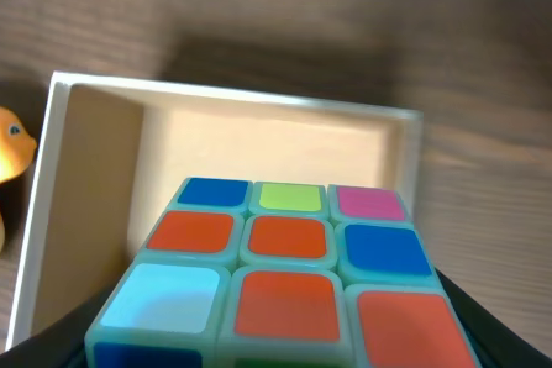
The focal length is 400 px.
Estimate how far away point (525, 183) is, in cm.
26.8
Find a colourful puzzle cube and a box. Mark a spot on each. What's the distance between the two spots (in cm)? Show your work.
Colourful puzzle cube: at (283, 240), depth: about 7.9 cm
Box: at (138, 133), depth: about 30.1 cm
Difference in the image plane: about 11.1 cm
Depth difference = 30.1 - 7.9 = 22.2 cm
Total distance = sqrt(difference in the image plane^2 + depth difference^2) = sqrt(11.1^2 + 22.2^2) = 24.8 cm
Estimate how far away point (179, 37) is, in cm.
30.7
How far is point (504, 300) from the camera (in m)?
0.265
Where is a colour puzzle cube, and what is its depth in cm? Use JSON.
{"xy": [280, 279], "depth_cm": 6.8}
